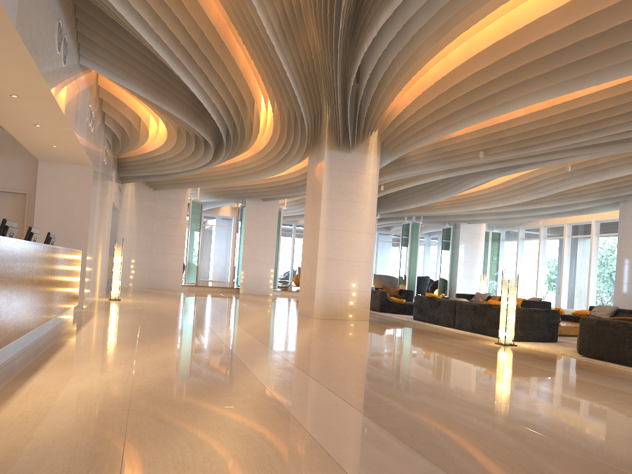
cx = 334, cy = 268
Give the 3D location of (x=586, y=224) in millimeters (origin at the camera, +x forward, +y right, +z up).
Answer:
(20191, 9284, 1610)

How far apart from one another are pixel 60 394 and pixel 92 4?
17.2 feet

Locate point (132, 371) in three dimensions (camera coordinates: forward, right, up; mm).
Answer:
(4610, -1706, -870)

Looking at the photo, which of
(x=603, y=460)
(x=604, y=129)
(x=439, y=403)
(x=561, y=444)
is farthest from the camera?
(x=604, y=129)

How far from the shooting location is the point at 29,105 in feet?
20.3

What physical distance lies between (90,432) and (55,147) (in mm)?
6830

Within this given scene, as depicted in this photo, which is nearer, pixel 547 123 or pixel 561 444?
pixel 561 444

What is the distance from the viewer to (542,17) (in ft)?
20.8

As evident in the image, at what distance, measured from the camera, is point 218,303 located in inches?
555

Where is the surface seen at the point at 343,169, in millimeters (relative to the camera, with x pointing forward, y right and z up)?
(11499, 179, 2084)

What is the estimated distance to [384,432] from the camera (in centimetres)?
331

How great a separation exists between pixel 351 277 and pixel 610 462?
868 cm

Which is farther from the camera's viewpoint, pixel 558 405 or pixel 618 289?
pixel 618 289

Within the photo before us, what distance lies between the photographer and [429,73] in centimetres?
847

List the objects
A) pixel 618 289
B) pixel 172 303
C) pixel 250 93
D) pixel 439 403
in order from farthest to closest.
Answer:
1. pixel 618 289
2. pixel 172 303
3. pixel 250 93
4. pixel 439 403

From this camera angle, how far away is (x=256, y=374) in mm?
4877

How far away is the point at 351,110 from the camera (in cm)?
1006

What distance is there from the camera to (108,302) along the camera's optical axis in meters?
11.8

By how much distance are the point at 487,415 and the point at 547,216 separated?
1734 cm

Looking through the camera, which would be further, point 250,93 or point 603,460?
point 250,93

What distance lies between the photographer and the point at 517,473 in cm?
275

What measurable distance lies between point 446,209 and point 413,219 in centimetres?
326

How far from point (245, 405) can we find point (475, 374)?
9.38 ft
